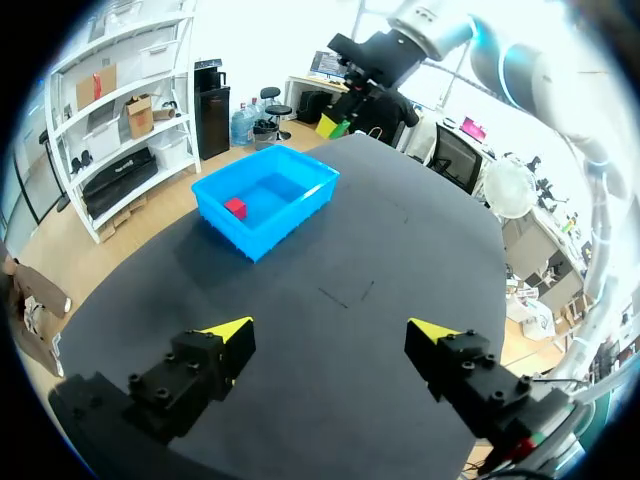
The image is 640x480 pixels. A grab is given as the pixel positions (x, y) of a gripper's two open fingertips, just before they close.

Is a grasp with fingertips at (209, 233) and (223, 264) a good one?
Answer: No

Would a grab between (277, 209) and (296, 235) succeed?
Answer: Yes

